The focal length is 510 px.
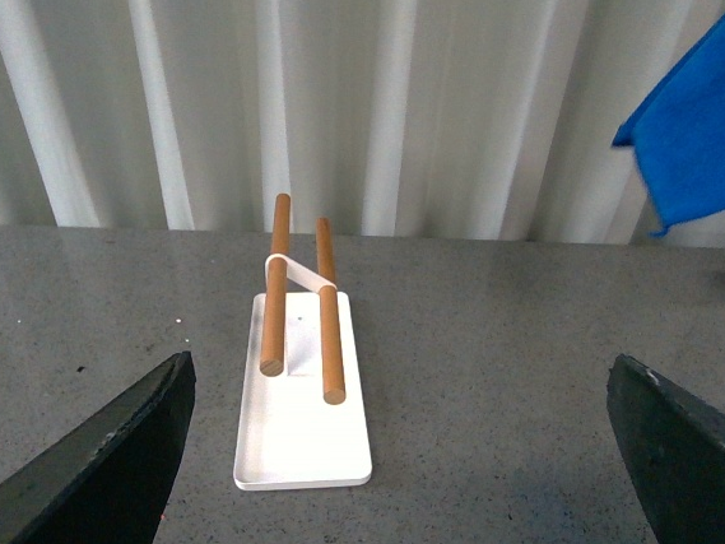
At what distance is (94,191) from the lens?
69.7cm

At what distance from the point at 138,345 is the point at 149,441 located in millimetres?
475

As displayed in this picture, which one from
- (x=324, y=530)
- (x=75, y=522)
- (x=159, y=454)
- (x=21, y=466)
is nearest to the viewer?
(x=75, y=522)

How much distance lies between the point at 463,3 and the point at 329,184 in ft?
0.93

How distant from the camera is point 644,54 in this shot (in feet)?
2.01

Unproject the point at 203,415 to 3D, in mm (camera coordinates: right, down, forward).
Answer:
(-139, 125, 439)

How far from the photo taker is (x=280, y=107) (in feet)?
2.07

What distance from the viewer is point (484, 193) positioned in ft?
2.38

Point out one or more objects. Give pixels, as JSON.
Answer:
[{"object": "towel", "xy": [702, 115]}]

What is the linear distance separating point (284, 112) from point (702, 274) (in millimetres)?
600

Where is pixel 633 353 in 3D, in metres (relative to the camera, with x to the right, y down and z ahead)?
(0.289, 0.087, 0.546)

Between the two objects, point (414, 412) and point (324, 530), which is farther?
point (414, 412)

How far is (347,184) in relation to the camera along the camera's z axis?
0.73m

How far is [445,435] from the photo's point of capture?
0.44m

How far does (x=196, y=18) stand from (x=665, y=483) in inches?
25.73

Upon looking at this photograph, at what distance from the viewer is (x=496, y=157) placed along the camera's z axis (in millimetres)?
689

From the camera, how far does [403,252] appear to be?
2.325 ft

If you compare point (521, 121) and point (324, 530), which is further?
point (521, 121)
